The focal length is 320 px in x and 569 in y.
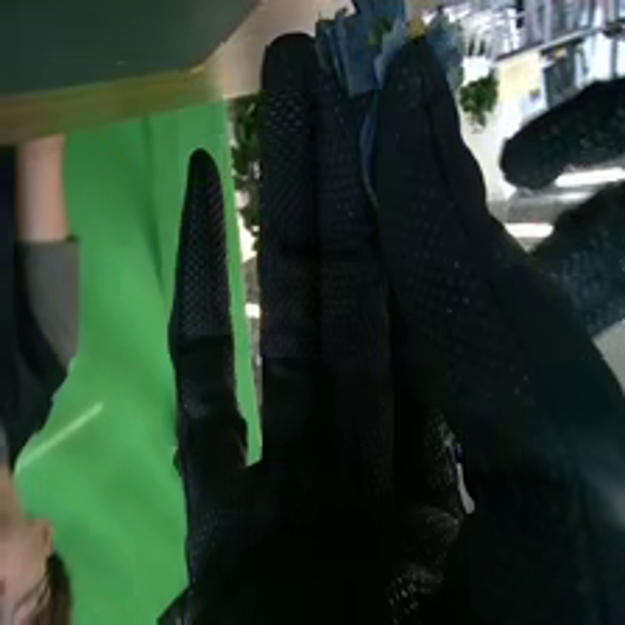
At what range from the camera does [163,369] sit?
1.236 m

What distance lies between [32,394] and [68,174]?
1.652ft

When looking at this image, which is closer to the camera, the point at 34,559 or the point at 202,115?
the point at 34,559

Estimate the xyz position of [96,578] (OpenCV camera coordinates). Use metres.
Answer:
(-0.815, 0.562, 1.160)

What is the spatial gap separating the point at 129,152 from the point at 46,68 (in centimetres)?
104.0

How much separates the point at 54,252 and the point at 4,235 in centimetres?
7.4

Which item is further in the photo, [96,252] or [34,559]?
[96,252]

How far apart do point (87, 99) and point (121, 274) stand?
39.18 inches

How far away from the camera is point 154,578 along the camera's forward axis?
1317 millimetres

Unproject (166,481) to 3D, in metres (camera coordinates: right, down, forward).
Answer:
(-0.620, 0.399, 1.300)

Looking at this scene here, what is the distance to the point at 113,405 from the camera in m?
1.136

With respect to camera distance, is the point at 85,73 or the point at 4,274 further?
the point at 4,274

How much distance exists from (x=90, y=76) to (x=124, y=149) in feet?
3.337

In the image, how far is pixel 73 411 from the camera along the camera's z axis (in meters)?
1.055

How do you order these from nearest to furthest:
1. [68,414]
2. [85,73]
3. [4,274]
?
[85,73], [4,274], [68,414]

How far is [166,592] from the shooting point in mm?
1357

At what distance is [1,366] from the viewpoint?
24.13 inches

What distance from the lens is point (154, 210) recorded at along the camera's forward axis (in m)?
1.163

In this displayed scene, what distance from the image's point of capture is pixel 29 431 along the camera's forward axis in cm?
66.9

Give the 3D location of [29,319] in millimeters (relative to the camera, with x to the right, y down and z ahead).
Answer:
(-582, 10, 635)

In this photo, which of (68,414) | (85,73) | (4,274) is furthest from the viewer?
(68,414)

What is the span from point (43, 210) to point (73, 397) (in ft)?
1.890

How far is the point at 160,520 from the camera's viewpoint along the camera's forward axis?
4.283 feet
